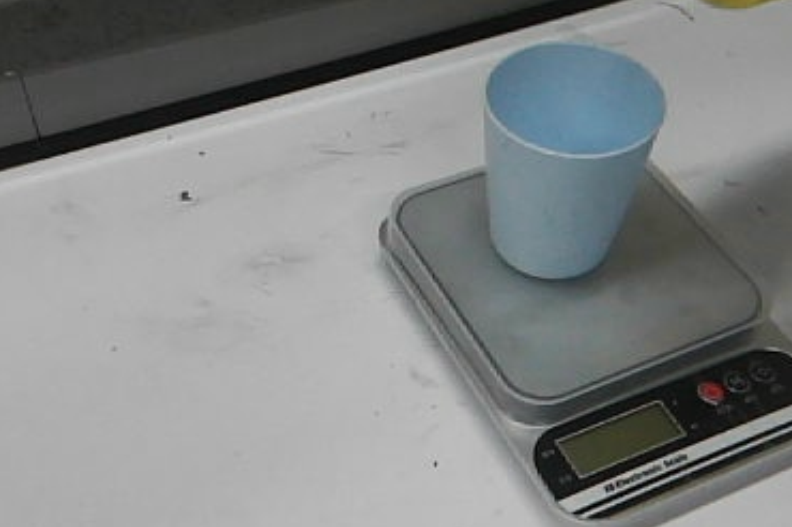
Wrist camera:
how long is the thing, the cup near (x=574, y=110)
Use centimeters. Answer in a sentence.
=> I make the cup near (x=574, y=110) about 10.0 cm.
Could a parallel gripper set to 8.6 cm close around the cup near (x=574, y=110)? Answer yes or no.
=> yes
Distance of the cup near (x=574, y=110) from the lens (centimeters)? Tell me briefly.
=> Maybe 47.3 cm.
